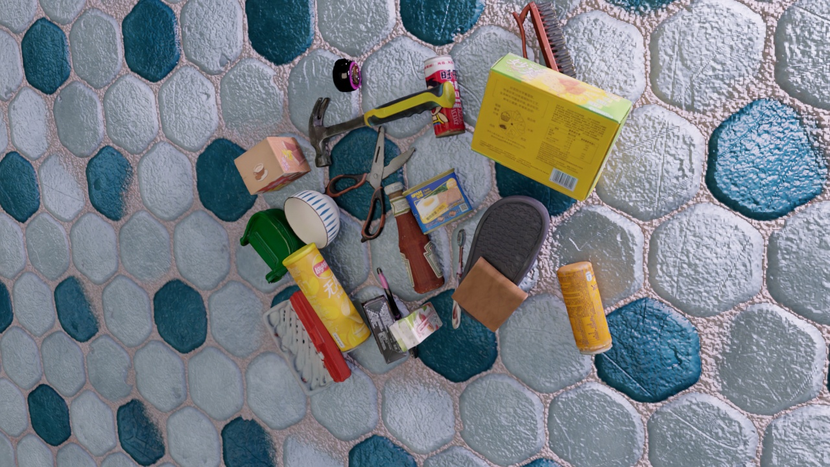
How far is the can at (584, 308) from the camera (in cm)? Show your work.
Edge pixels: (572, 263), (598, 354)
Real size parallel to the image plane ≈ 15.5 cm
Size in the image = sqrt((598 - 572)^2 + (354 - 263)^2) = 95 px
Focal length ≈ 600 px
Distance = focal length * real size / size in the image = 600 * 15.5 / 95 = 97.9 cm
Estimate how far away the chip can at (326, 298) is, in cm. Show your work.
Edge pixels: (297, 250), (360, 344)
Real size parallel to the image plane ≈ 21.7 cm
Size in the image = sqrt((360 - 297)^2 + (344 - 250)^2) = 113 px
Distance = focal length * real size / size in the image = 600 * 21.7 / 113 = 115.2 cm
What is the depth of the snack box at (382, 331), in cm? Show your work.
Edge pixels: (372, 298), (396, 361)
Real size parallel to the image plane ≈ 12.6 cm
Size in the image = sqrt((396 - 372)^2 + (361 - 298)^2) = 67 px
Distance = focal length * real size / size in the image = 600 * 12.6 / 67 = 112.8 cm
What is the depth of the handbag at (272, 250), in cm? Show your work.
Edge pixels: (250, 217), (287, 271)
Real size parallel to the image plane ≈ 13.2 cm
Size in the image = sqrt((287 - 250)^2 + (271 - 217)^2) = 65 px
Distance = focal length * real size / size in the image = 600 * 13.2 / 65 = 121.8 cm
